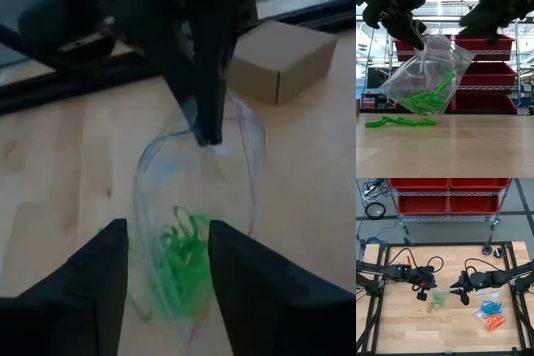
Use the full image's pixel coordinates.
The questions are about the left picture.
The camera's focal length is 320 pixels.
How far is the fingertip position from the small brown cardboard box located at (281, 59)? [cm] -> Approx. 38.0cm.
